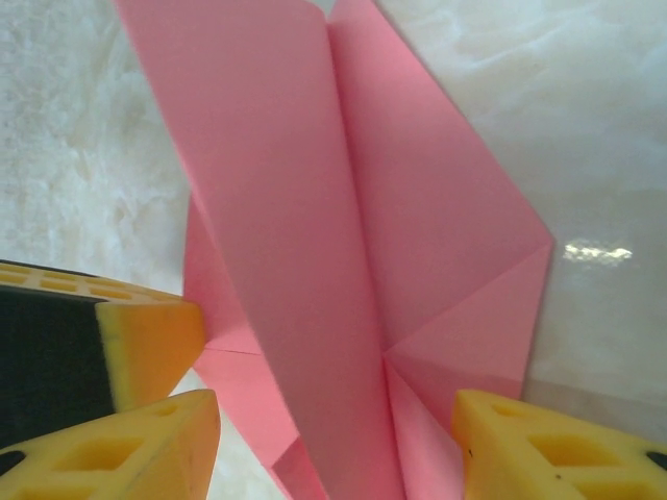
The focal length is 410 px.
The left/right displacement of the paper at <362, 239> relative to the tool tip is 0.008 m right.
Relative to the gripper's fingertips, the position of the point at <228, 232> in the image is higher.
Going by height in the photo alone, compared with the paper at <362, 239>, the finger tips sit lower.
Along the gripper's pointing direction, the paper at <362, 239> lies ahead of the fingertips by 0.041 m.
